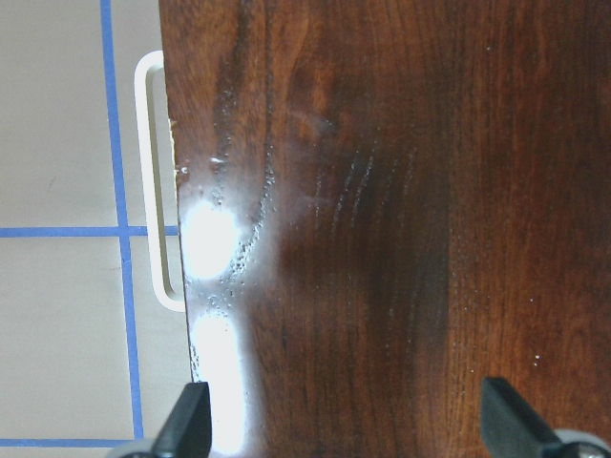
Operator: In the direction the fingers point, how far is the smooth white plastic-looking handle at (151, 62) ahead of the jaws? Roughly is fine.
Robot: 13 centimetres along the approach axis.
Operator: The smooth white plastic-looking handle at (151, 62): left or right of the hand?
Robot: Left.
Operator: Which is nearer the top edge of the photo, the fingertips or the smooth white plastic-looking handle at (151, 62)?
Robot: The smooth white plastic-looking handle at (151, 62) is nearer the top of the photo than the fingertips.
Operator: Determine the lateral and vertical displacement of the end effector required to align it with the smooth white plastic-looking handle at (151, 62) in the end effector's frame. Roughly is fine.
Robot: The gripper should go 11 centimetres to the left and 15 centimetres up.
